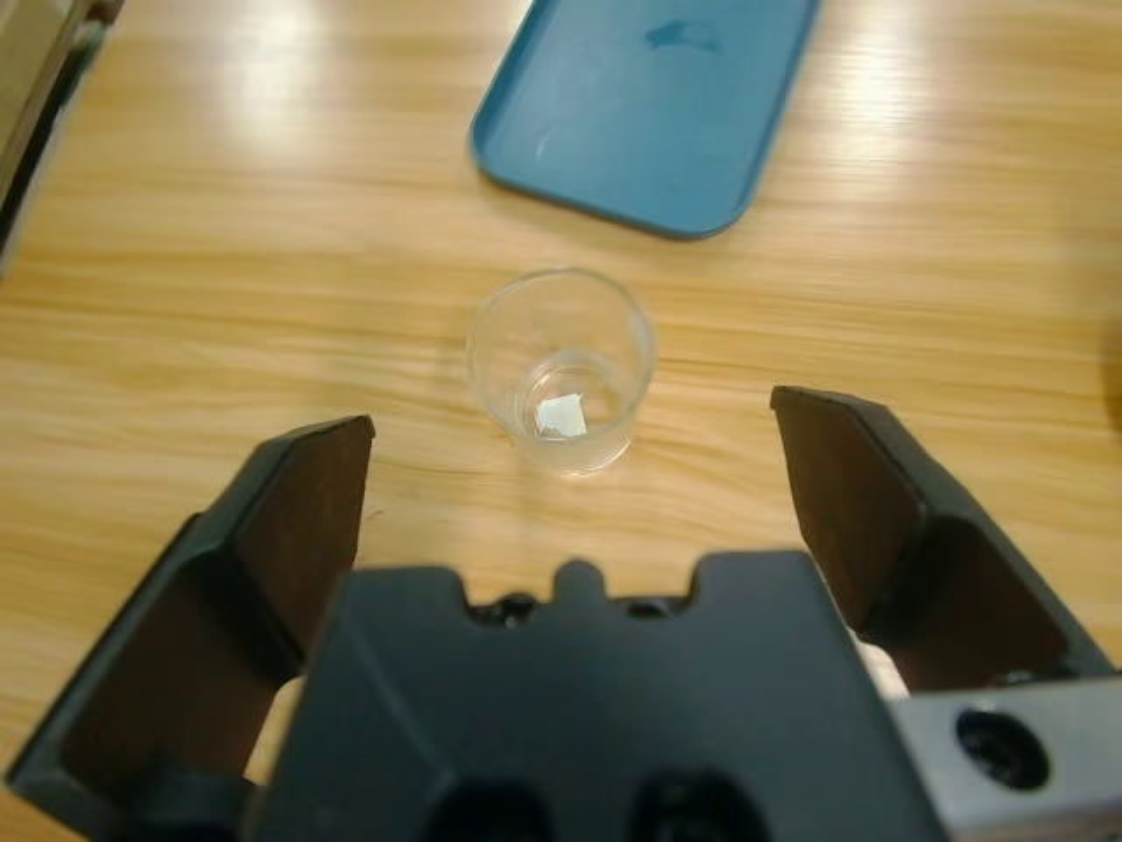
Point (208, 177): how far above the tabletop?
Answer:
0.0 inches.
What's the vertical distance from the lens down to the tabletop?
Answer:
10.6 inches.
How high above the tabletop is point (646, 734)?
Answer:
8.7 inches.
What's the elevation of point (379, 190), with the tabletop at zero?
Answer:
0.0 inches.
